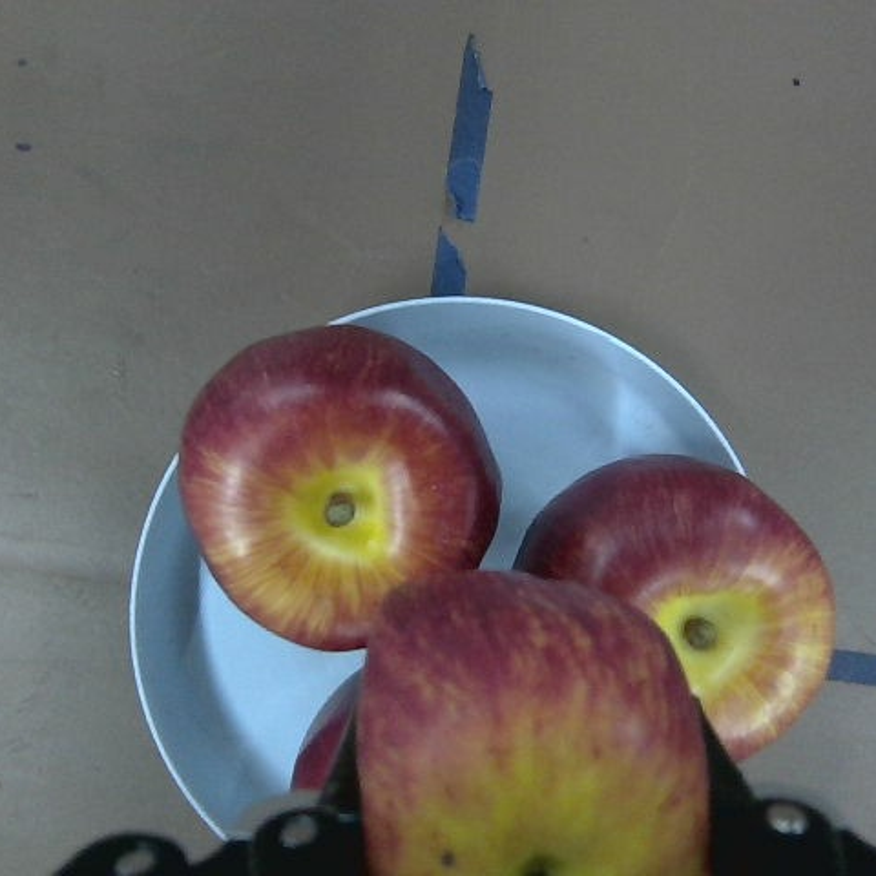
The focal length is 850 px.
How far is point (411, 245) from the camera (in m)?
0.250
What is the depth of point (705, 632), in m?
0.197
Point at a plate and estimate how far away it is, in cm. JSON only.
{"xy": [568, 400], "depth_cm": 24.8}
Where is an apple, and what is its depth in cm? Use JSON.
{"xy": [672, 533], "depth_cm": 19.4}
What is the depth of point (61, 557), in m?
0.255
